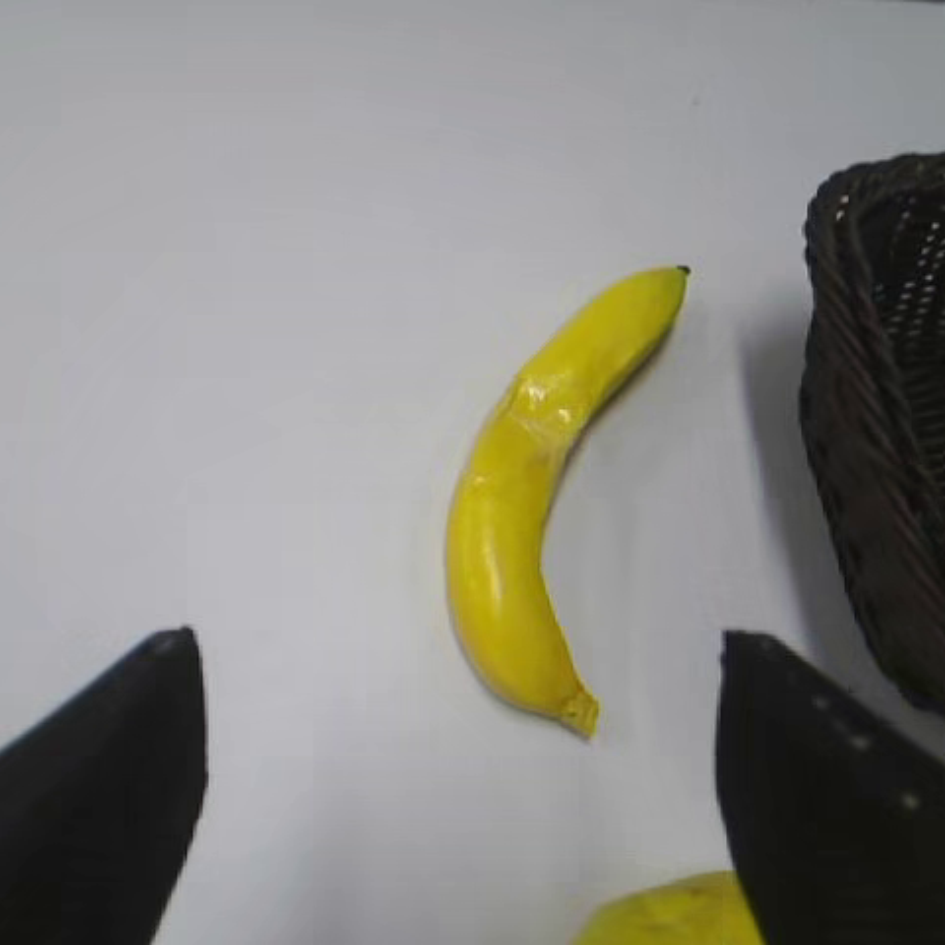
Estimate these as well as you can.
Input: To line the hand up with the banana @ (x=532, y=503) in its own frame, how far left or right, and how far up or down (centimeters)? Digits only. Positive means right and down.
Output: (+2.8, +6.8)
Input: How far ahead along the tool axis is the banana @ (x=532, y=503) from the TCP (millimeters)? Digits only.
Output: 215
